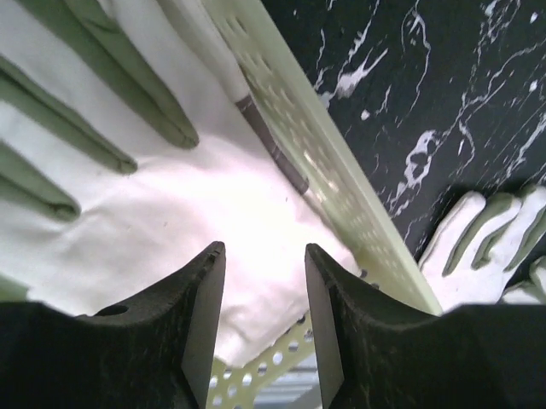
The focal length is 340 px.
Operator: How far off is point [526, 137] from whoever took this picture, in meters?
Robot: Roughly 0.264 m
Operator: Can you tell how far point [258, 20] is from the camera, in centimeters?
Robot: Roughly 9.7 cm
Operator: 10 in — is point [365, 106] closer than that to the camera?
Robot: Yep
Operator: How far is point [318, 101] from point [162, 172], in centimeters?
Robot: Roughly 9.6 cm
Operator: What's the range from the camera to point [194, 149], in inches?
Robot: Roughly 6.8 in
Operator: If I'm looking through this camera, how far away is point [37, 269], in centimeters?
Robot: Roughly 17.3 cm
